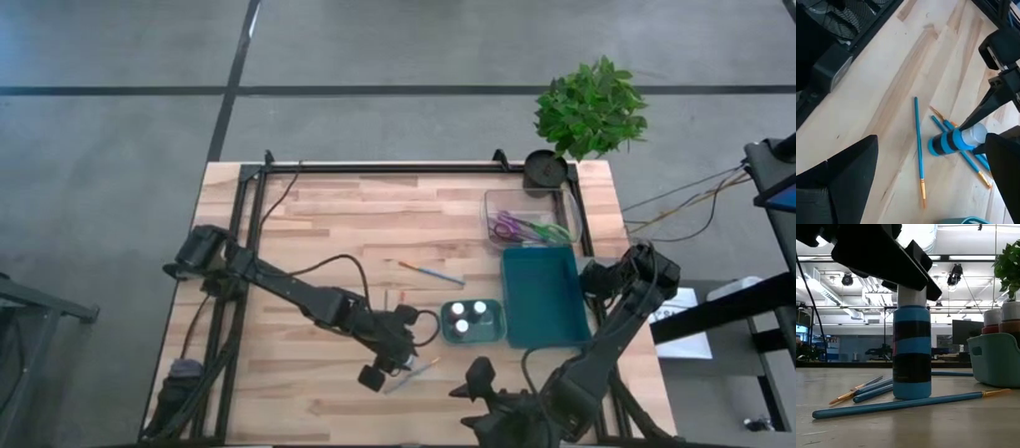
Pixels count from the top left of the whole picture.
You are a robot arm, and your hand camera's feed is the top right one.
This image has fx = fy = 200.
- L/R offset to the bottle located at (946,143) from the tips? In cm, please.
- Something like 2.9 centimetres to the right.
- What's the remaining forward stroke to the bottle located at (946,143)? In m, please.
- Around 0.152 metres forward.
